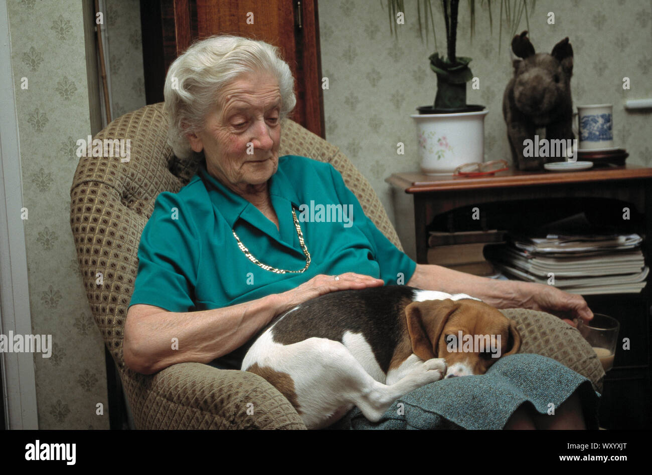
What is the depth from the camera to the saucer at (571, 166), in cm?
197.7
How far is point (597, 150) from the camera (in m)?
2.074
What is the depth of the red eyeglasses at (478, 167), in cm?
199.6
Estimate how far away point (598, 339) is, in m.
1.461
